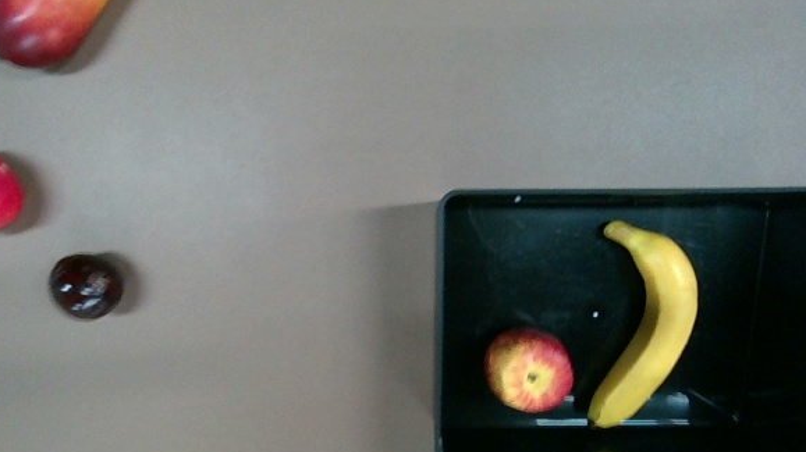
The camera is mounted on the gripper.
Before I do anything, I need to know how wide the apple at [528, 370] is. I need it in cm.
about 7.3 cm
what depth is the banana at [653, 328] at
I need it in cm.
about 47.4 cm
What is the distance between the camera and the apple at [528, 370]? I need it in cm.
about 45.6 cm
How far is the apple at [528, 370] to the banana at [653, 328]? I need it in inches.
about 4.9 in
